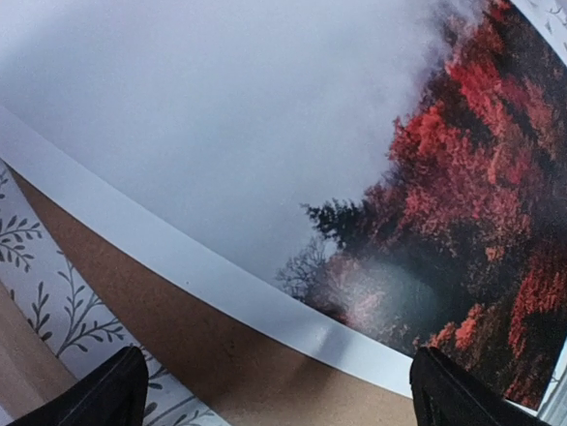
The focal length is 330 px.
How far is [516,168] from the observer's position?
0.154m

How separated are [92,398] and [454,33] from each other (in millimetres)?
226

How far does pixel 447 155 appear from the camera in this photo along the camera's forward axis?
140mm

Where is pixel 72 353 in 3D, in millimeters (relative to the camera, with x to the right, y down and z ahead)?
(-77, 52, 96)

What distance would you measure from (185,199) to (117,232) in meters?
0.027

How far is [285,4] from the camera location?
12.7 cm

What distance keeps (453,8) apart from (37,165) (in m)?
0.230

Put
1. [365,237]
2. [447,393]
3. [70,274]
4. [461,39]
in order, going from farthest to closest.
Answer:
1. [461,39]
2. [365,237]
3. [70,274]
4. [447,393]

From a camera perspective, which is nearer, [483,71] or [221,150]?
[221,150]

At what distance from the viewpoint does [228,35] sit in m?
0.119

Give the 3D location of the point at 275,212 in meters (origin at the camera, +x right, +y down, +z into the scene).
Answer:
(-0.003, 0.000, 0.118)

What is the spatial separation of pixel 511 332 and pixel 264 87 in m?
0.179

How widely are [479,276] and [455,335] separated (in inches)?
1.22

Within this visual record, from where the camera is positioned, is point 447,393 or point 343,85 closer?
point 447,393

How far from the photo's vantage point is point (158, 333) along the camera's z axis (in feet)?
0.344

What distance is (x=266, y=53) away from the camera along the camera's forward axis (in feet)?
0.401

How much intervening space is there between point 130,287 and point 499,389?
0.196 metres

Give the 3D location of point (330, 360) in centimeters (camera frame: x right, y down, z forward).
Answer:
(1.8, 5.7, 11.9)

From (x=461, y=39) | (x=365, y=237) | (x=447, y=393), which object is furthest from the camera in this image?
(x=461, y=39)

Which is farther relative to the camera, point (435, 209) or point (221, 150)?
point (435, 209)

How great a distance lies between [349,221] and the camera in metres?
0.125

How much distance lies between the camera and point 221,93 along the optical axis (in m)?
0.116

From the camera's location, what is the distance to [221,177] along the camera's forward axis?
114mm
